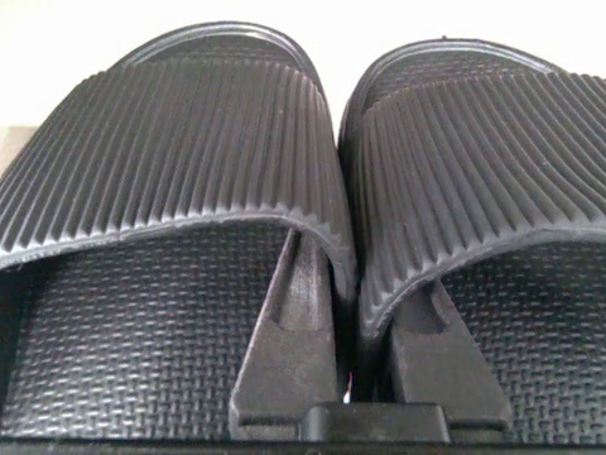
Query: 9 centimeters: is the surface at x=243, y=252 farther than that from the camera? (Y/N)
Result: Y
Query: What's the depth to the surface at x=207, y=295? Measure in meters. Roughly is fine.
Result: Its depth is about 0.13 meters.
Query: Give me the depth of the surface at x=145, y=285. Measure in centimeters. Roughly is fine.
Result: The camera is 13 centimeters from the surface at x=145, y=285.
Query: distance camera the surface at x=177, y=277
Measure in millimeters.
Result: Somewhere near 130 millimeters.
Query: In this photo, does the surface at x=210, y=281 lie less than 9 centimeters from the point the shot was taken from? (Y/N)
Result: N
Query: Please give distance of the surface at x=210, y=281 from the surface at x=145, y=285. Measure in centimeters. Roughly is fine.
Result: Best guess: 2 centimeters.
